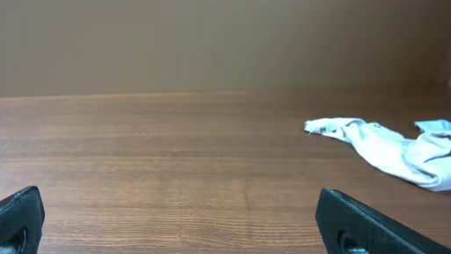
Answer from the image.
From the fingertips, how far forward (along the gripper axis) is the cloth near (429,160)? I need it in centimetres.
22.4
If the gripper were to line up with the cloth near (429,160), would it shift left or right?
right
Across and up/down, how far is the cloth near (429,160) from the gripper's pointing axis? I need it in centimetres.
30.6 to the right, 15.0 down
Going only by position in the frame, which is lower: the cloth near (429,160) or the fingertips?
the fingertips
